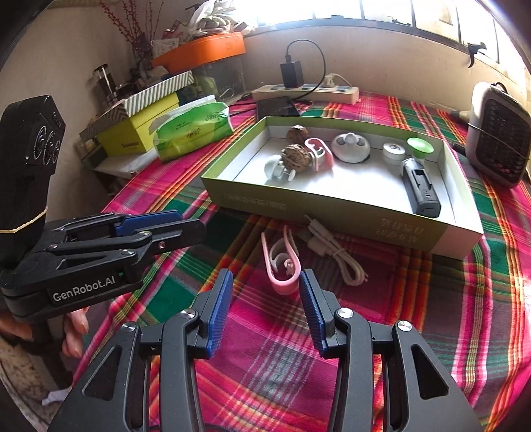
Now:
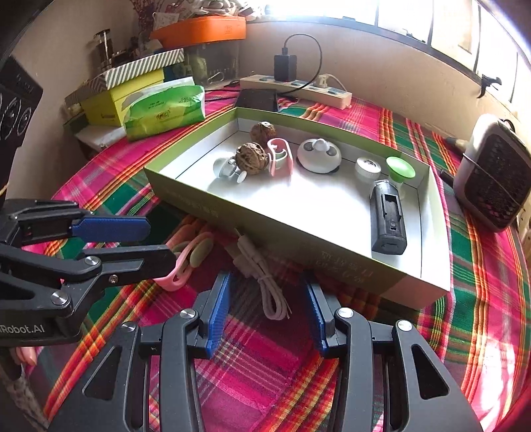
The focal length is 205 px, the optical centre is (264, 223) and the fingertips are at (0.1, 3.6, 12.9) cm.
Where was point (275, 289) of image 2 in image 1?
[351, 259]
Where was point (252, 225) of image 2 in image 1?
[316, 210]
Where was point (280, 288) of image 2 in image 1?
[353, 258]
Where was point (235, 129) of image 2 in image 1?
[268, 136]
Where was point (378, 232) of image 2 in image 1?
[416, 201]
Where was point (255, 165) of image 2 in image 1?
[301, 164]
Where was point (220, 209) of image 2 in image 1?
[286, 201]
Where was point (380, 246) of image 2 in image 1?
[421, 212]
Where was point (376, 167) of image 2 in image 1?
[400, 149]
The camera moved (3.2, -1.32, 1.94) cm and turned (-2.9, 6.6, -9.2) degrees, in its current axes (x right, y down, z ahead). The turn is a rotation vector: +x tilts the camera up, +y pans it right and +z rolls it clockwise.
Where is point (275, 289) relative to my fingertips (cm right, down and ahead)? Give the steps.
Match in image 1: (351, 259)
Lens distortion: too large to triangulate
Depth ≈ 11.3 cm
Right of the camera ≈ 0.7 cm
Down from the camera ≈ 3.8 cm
From the fingertips = (right, down, depth) - fingertips = (0.7, 3.8, 11.3) - (0.1, 3.6, 12.9) = (0.6, 0.2, -1.6) cm
If I closed now, would that point be between the fingertips? yes
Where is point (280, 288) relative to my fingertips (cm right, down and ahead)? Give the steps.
Match in image 1: (353, 258)
Lens distortion: too large to triangulate
Depth ≈ 12.3 cm
Right of the camera ≈ 1.0 cm
Down from the camera ≈ 4.1 cm
From the fingertips = (right, down, depth) - fingertips = (1.0, 4.1, 12.3) - (0.1, 3.6, 12.9) = (0.9, 0.5, -0.6) cm
If I closed now, would that point be between the fingertips? yes
